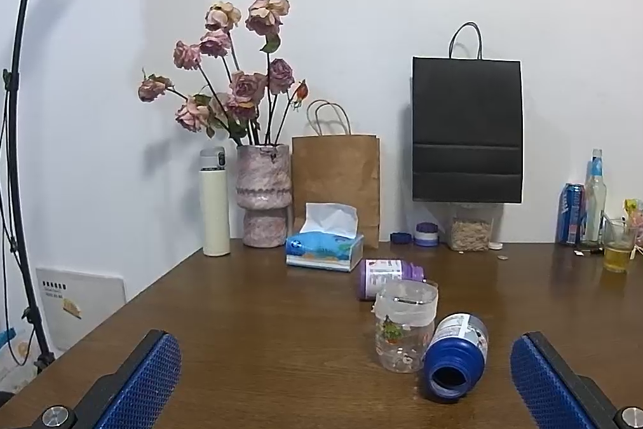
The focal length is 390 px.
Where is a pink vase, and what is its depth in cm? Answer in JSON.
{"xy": [263, 166], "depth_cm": 85.3}
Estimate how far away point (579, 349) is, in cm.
42.4
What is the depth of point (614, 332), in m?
0.455
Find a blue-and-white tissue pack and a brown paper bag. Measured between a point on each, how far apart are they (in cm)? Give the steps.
Blue-and-white tissue pack: pixel (327, 241), depth ≈ 75.4 cm
Brown paper bag: pixel (331, 166), depth ≈ 90.9 cm
Offset in the image plane ≈ 16.6 cm
Depth offset = 90.9 - 75.4 = 15.5 cm
Distance = sqrt(offset in the image plane^2 + depth offset^2) = sqrt(16.6^2 + 15.5^2) = 22.7 cm
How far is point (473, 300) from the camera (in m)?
0.606
